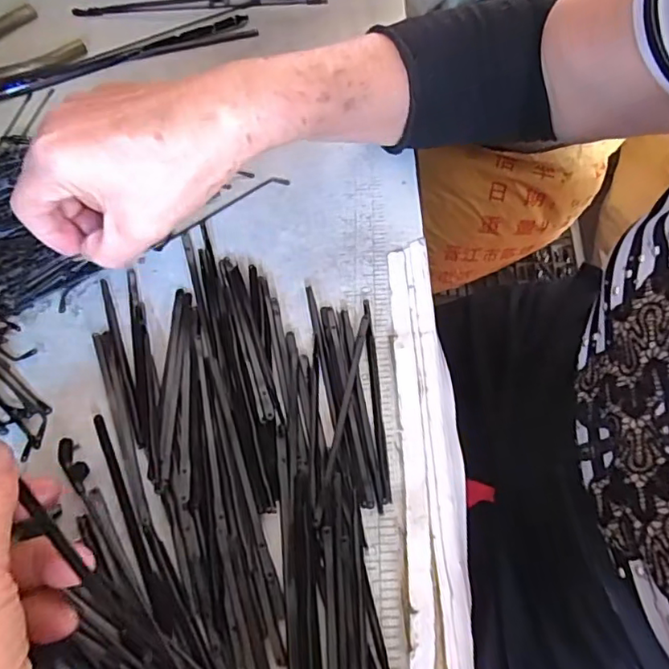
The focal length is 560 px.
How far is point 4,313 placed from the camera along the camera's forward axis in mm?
313

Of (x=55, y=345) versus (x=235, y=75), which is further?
(x=55, y=345)

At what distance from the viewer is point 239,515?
0.820 ft

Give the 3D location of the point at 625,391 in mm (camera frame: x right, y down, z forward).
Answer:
(132, 24, 250)

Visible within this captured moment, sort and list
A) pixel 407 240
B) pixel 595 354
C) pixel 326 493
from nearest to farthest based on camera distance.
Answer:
pixel 326 493 → pixel 595 354 → pixel 407 240

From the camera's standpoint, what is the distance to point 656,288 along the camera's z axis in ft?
0.78

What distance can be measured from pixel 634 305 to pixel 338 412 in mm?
145

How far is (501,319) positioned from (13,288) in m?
0.34

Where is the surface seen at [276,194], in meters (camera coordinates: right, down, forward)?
(-0.034, -0.087, 0.337)

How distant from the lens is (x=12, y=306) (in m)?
0.31

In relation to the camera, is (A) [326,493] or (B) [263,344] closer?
(A) [326,493]

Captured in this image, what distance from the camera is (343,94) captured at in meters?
0.27

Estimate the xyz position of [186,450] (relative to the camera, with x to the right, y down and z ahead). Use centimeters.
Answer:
(-6.3, 4.8, 26.3)

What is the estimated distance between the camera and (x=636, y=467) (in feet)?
0.79

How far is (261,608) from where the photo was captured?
0.775 ft

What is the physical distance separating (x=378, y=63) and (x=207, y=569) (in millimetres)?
246

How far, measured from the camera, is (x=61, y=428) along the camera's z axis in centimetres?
28.2

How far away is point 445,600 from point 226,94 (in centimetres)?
23.1

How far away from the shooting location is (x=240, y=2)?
0.43 m

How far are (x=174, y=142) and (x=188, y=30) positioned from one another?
0.23 meters

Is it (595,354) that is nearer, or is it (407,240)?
(595,354)

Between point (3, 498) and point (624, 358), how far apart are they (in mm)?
246

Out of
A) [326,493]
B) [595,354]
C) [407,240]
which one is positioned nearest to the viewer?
[326,493]
